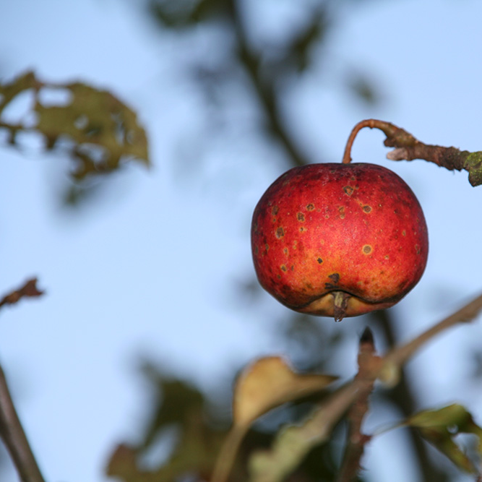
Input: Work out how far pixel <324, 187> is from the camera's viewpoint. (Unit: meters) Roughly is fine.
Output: 0.36 m
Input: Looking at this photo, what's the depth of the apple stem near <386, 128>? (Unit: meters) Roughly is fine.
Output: 0.38 m
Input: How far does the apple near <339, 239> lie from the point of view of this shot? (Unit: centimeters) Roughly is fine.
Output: 35 cm
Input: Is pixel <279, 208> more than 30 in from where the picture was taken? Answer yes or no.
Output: no
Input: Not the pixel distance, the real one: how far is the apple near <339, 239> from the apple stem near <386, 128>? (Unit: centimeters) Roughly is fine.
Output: 5 cm
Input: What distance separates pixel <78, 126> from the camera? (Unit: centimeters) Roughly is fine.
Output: 43 cm
